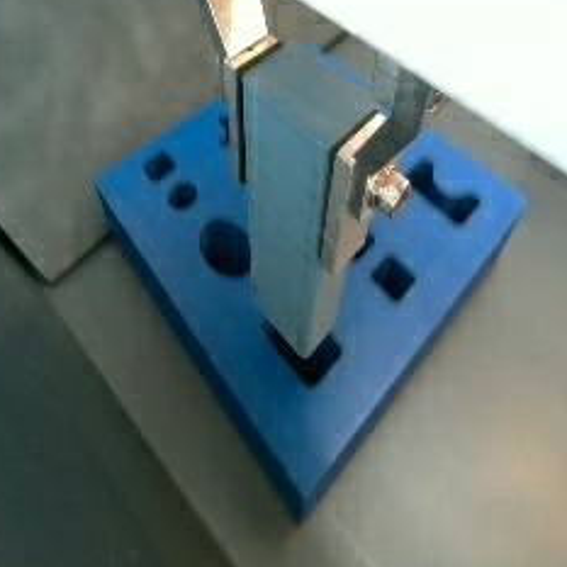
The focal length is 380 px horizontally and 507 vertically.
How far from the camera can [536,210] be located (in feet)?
1.142

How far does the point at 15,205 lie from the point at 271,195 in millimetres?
237

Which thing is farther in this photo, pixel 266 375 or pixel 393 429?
pixel 393 429

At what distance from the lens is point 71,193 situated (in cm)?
29.9

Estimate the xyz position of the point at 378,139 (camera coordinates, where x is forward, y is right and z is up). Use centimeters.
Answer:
(11.2, 2.8, 3.2)

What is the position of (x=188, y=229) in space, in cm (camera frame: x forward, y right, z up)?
(25.9, -6.5, 2.8)

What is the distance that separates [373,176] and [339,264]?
0.101ft

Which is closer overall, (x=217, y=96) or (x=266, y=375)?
(x=266, y=375)

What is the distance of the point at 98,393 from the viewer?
9.14 inches

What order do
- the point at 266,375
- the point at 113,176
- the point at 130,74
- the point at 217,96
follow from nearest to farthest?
the point at 266,375 → the point at 113,176 → the point at 130,74 → the point at 217,96

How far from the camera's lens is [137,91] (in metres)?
0.329

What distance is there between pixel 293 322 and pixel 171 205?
140mm

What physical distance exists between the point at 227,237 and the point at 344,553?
169 mm

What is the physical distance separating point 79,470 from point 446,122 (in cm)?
40.7

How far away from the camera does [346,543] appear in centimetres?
21.8

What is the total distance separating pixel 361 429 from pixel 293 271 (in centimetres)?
8.9

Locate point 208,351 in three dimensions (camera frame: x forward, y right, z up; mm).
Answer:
(217, -43, -29)

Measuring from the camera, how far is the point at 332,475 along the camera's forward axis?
21.3 centimetres

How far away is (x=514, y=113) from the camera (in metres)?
0.066

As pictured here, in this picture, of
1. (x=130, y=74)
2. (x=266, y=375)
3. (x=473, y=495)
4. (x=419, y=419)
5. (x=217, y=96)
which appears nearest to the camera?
(x=266, y=375)

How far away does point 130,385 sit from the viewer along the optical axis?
258 millimetres

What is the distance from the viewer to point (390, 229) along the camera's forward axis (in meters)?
0.263

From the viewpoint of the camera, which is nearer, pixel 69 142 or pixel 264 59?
pixel 264 59
